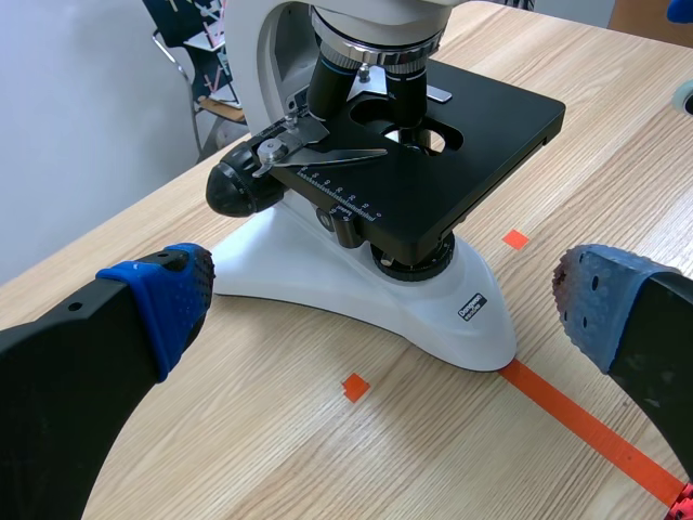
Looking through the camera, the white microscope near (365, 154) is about 24.0 centimetres away.
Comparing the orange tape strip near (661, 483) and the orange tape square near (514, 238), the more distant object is the orange tape square.
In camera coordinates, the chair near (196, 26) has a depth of 118.9 centimetres.
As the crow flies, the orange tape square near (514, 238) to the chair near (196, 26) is 117.1 centimetres.
